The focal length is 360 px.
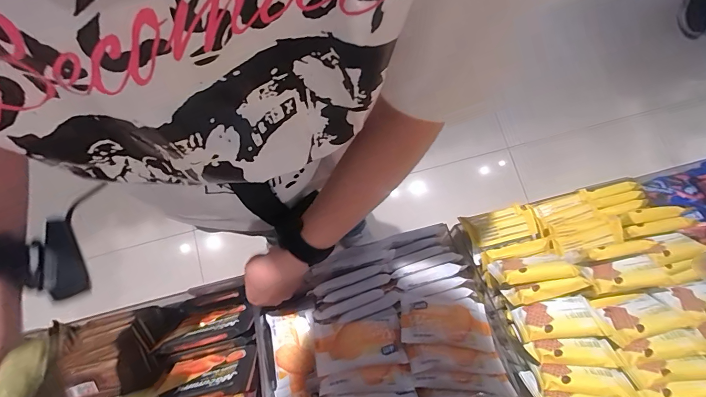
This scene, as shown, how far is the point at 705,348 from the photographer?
0.412 metres

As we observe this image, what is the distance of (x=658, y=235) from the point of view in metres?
0.493

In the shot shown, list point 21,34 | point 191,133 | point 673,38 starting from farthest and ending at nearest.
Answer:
point 673,38 → point 191,133 → point 21,34

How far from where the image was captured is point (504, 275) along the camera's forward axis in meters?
0.446

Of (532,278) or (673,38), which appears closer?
(532,278)

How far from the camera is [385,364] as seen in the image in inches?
17.01

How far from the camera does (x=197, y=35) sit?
0.571ft

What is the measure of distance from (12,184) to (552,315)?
0.555 m

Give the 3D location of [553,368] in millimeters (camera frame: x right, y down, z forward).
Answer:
(224, 190, 406)

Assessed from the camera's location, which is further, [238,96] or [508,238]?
[508,238]

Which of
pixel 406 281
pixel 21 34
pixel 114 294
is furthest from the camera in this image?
pixel 114 294

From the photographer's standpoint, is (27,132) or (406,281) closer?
(27,132)

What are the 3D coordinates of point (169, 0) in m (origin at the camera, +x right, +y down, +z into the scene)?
(-0.081, -0.087, 0.160)

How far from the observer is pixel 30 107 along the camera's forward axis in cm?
20.3

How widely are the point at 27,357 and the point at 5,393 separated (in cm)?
2.3

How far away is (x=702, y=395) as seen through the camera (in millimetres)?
400

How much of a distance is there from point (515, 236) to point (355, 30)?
424 mm

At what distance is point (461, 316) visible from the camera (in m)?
0.461

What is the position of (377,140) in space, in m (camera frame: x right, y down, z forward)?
(0.021, -0.050, 0.315)

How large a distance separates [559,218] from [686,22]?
164.7cm

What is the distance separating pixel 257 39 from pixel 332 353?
36.9cm

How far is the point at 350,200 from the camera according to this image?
34.8 cm

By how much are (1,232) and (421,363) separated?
41.7cm
